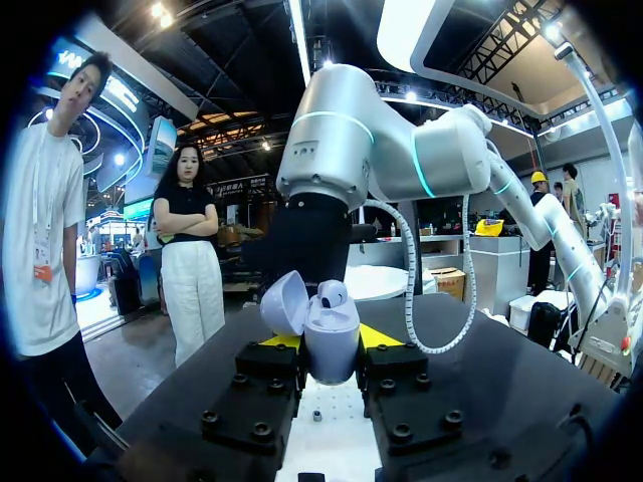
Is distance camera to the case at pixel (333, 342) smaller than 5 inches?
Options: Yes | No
Yes
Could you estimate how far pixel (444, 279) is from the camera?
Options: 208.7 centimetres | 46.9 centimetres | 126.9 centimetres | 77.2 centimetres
208.7 centimetres
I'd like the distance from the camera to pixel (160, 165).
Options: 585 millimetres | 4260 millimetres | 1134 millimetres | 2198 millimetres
2198 millimetres
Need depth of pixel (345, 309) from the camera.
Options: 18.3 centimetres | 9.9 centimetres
9.9 centimetres
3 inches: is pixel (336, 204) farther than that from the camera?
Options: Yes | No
Yes
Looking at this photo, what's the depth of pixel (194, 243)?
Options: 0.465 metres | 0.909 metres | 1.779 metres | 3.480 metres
0.909 metres
